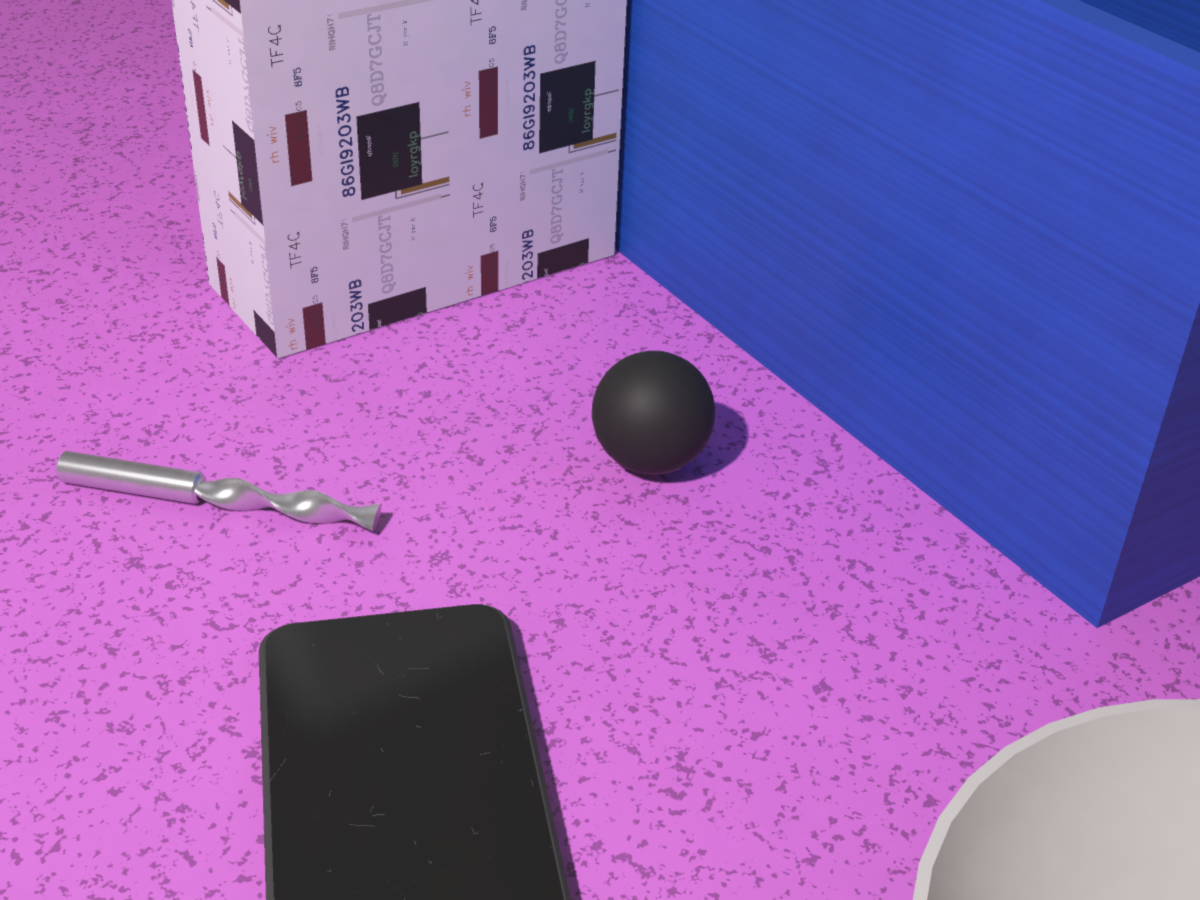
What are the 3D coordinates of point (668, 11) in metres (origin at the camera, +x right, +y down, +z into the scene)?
(0.025, -0.159, 0.556)

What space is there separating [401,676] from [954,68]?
23.5 centimetres

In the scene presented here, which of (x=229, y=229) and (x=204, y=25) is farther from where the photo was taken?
(x=229, y=229)

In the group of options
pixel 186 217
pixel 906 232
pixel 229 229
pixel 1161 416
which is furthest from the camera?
pixel 186 217

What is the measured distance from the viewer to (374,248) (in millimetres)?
562

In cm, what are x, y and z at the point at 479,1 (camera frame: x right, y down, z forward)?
(-4.2, -15.6, 53.3)

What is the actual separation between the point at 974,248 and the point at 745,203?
113mm

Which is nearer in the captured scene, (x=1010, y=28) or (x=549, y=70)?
(x=1010, y=28)

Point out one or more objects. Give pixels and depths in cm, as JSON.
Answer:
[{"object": "ball", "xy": [653, 412], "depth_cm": 48.9}]

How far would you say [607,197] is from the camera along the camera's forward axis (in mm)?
615

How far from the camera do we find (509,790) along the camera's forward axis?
1.289 feet

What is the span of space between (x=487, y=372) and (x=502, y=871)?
231mm

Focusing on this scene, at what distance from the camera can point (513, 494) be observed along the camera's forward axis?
0.504m

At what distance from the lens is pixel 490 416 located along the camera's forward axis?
0.539m

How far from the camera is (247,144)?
0.517 m

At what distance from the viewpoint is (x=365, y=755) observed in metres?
0.401

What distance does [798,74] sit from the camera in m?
0.504
